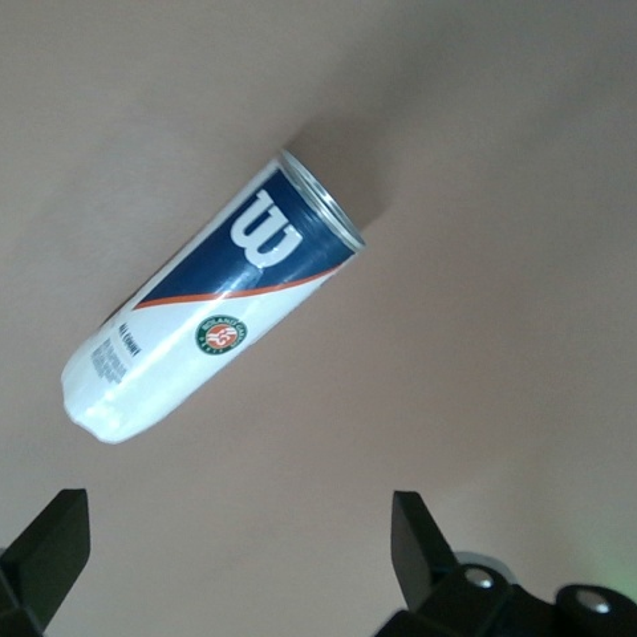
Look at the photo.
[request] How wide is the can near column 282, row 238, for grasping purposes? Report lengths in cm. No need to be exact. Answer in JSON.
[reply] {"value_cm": 7}
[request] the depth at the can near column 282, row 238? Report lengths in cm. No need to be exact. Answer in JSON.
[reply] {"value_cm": 27}
